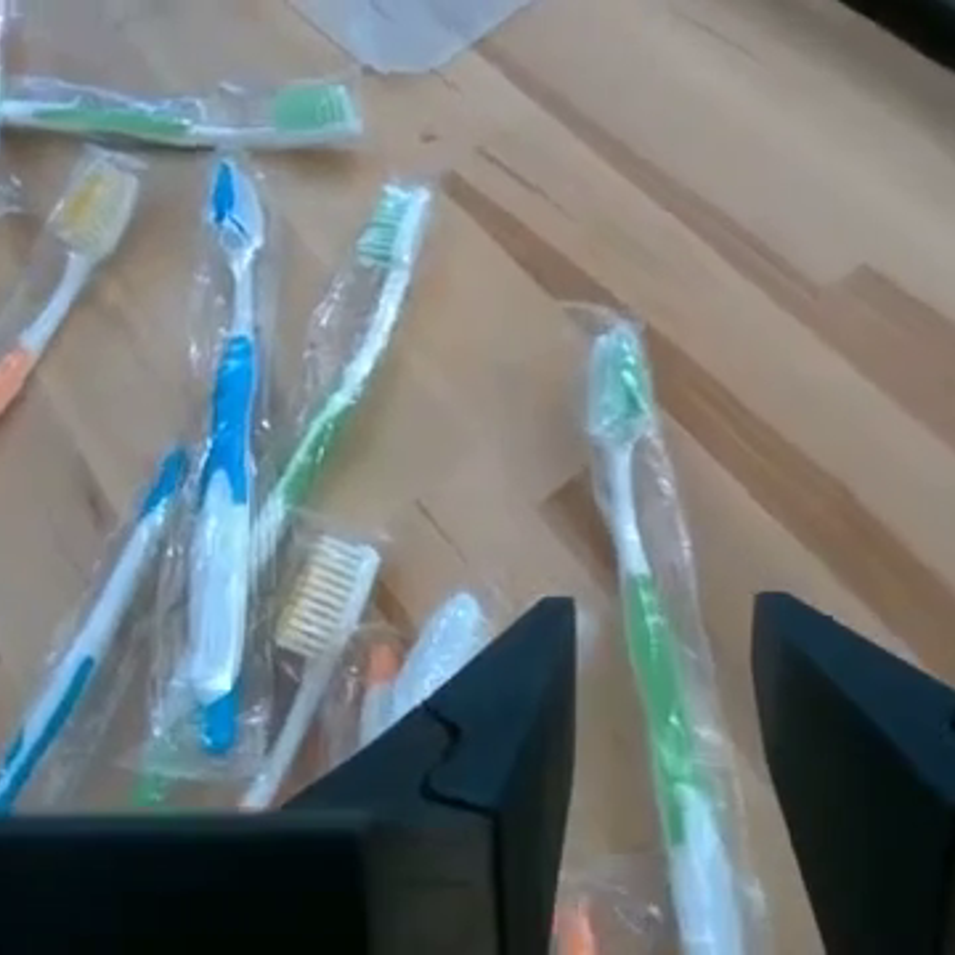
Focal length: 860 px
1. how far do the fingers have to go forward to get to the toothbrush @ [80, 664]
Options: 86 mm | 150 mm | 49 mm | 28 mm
86 mm
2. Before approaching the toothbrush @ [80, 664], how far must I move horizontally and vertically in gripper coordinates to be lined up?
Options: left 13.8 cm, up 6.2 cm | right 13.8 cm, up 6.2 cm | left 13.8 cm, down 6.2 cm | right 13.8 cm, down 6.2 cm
left 13.8 cm, down 6.2 cm
